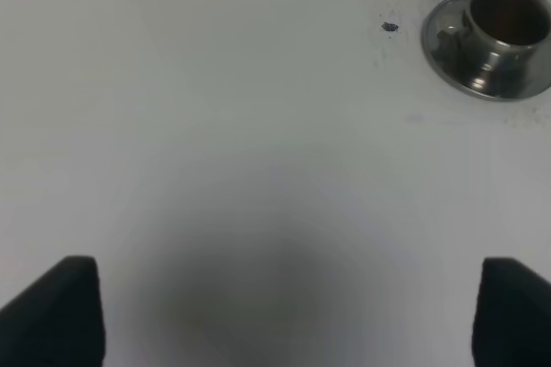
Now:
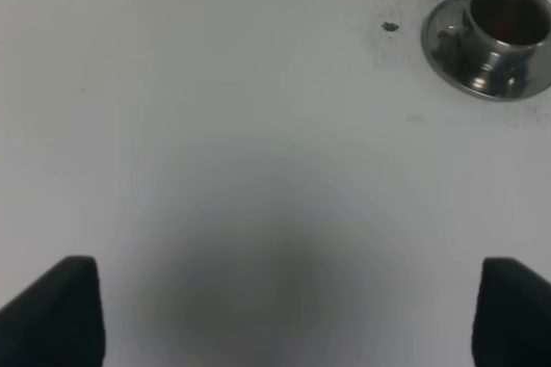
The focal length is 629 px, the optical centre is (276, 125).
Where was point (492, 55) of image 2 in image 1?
[491, 55]
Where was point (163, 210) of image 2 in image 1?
[163, 210]
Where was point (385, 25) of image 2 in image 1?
[385, 25]
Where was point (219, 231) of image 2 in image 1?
[219, 231]
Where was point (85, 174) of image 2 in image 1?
[85, 174]
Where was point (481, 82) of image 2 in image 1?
[481, 82]
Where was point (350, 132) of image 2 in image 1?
[350, 132]
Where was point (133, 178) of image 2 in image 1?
[133, 178]
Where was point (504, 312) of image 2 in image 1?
on the gripper
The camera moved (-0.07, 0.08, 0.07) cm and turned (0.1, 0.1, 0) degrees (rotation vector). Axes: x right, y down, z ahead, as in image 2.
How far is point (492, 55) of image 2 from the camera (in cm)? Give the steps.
Same point in image 1: (491, 55)
Lens distortion: small
With the camera's turn undone = (491, 55) rotated by (-0.1, -0.1, 0) degrees = (490, 56)
Disparity in x = 490 - 492 = -2 px, too small to triangulate
Estimated depth ≈ 39.7 cm
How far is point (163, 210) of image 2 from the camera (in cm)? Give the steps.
Same point in image 1: (163, 210)
Lens distortion: small
With the camera's turn undone = (163, 210) rotated by (-0.1, -0.1, 0) degrees = (162, 211)
Disparity in x = 162 - 163 = -1 px, too small to triangulate
Estimated depth ≈ 35.7 cm
